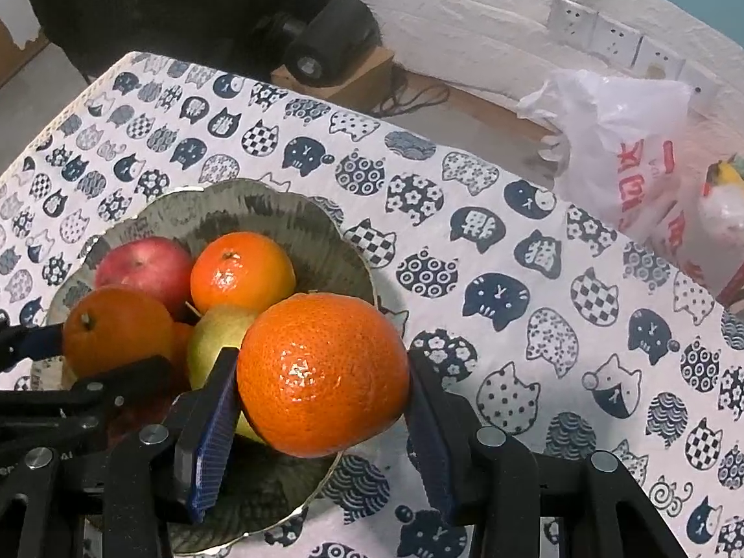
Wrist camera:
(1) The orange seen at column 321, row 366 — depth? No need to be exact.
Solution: The distance between the lens and the orange seen at column 321, row 366 is 4 inches.
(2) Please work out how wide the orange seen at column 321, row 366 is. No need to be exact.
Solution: To fit around the orange seen at column 321, row 366, the fingers should spread 2 inches.
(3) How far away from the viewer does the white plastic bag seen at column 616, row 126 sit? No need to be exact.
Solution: Relative to the camera, the white plastic bag seen at column 616, row 126 sits at a depth of 18 inches.
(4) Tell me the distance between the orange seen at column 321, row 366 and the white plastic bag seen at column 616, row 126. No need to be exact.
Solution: As the crow flies, the orange seen at column 321, row 366 to the white plastic bag seen at column 616, row 126 is 24 inches.
